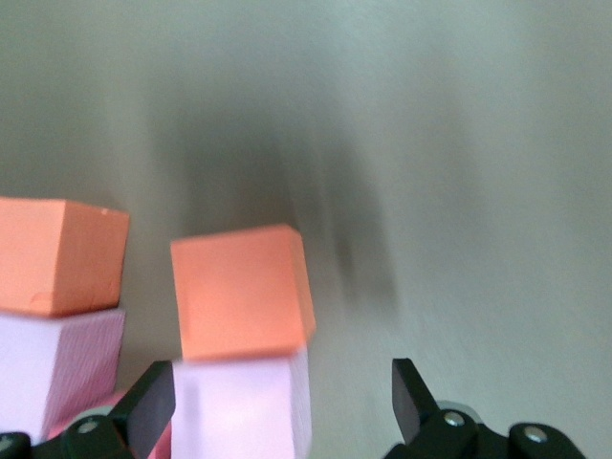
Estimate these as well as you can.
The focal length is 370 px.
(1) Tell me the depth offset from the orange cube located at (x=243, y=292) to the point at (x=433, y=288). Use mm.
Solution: Approximately 54 millimetres
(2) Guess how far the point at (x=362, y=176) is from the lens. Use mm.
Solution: Approximately 243 millimetres
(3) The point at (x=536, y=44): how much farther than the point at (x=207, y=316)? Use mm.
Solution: Approximately 60 millimetres
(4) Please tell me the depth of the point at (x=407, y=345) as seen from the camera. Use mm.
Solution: Approximately 230 millimetres
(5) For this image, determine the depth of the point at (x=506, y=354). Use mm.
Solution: Approximately 222 millimetres
